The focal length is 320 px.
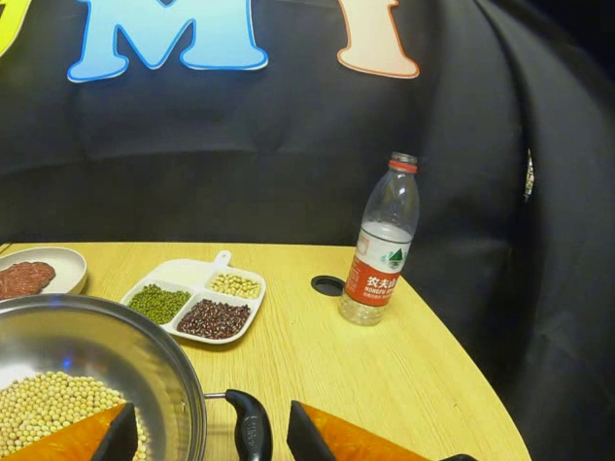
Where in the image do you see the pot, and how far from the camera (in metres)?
(8, 341), 0.172 metres

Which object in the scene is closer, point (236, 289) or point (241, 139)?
point (236, 289)

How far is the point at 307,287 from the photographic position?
45.6 centimetres

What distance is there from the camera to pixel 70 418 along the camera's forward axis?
0.147 metres

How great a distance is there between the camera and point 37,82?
360 millimetres

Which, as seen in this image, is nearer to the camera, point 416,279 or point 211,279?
point 211,279

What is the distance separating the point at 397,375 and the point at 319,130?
1.518ft

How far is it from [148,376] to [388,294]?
0.948 feet

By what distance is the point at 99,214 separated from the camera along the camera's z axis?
0.498 m

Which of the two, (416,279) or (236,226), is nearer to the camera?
(236,226)

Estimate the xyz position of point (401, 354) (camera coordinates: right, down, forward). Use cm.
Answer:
(12.2, 15.8, 33.7)

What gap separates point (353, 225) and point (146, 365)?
514 mm

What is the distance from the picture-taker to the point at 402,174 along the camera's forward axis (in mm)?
336

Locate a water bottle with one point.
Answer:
(379, 239)

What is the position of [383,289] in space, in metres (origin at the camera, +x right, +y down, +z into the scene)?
(0.094, 0.076, 0.364)

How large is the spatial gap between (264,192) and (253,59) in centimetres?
28.5

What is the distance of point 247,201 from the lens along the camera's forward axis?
0.569 metres

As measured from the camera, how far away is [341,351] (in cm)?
32.7

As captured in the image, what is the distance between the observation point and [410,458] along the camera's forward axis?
0.081m
